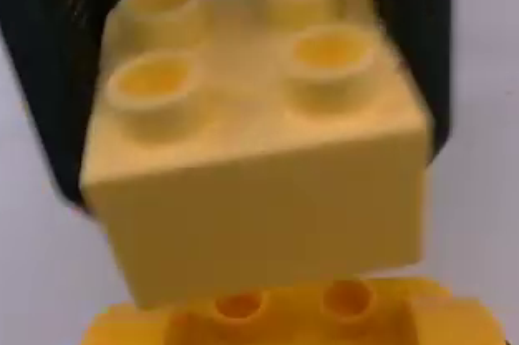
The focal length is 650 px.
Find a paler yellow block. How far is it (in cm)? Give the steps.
Location: (257, 146)
Opposite edges: (85, 156), (419, 103)
Span in pixels = √((419 − 85)² + (156 − 103)²) = 338 px
Actual span ≈ 3.3 cm
Distance = focal length × actual span / span in pixels = 650 × 3.3 / 338 = 6.3 cm
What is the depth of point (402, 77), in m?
0.065
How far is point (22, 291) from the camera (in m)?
0.135
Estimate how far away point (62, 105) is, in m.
0.068
